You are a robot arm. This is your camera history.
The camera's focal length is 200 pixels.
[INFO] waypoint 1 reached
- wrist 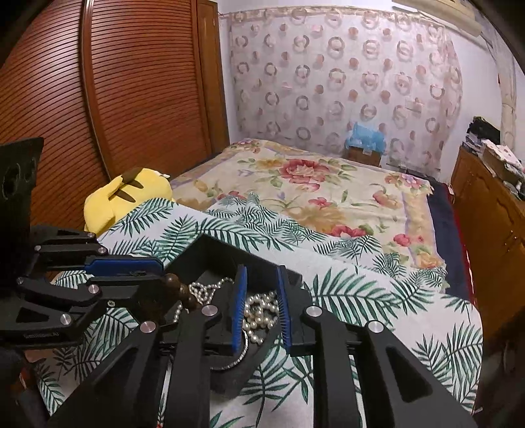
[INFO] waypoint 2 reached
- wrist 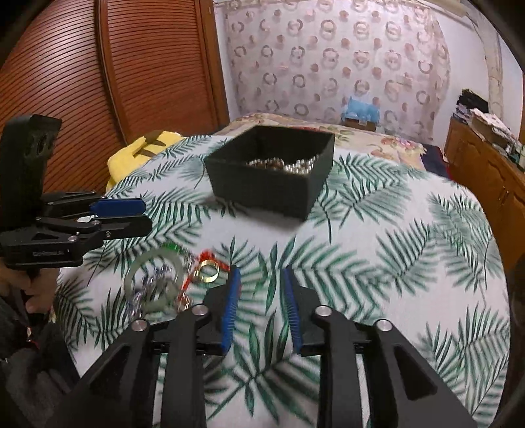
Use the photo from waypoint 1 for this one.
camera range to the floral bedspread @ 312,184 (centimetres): 96.1
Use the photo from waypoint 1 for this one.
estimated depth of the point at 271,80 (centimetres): 164.0
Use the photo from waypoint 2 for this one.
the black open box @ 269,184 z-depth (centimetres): 20.1
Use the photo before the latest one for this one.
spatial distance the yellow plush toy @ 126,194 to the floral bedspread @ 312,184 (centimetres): 81.6
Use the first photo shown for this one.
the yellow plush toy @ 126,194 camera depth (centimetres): 59.8
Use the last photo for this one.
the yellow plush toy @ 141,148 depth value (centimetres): 64.5
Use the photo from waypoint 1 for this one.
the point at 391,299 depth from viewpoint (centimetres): 19.7
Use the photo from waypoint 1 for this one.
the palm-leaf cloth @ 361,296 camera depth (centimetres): 20.9
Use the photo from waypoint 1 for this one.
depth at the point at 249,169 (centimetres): 109.4
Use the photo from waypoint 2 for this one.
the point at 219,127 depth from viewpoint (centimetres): 135.4
